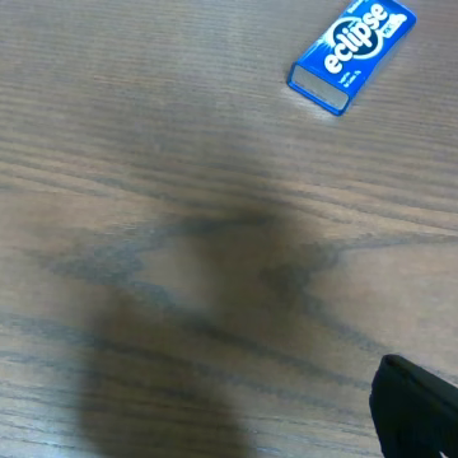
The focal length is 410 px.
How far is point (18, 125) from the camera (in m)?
0.239
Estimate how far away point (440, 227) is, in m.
0.216
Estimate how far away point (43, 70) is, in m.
0.253
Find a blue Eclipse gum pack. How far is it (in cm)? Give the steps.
Location: (330, 74)
Edge pixels: (328, 30), (374, 68)
Apparent size = √((374 - 328)² + (68 - 30)²) = 60 px
Real size ≈ 3.4 cm
Distance from the camera = focal length · real size / apparent size = 410 · 3.4 / 60 = 23.2 cm
